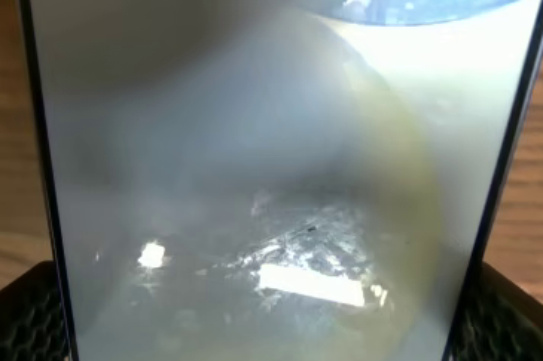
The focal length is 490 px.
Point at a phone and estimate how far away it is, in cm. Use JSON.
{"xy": [287, 2], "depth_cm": 6.8}
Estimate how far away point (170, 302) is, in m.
0.088
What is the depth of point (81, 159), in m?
0.078
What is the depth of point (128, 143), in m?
0.077
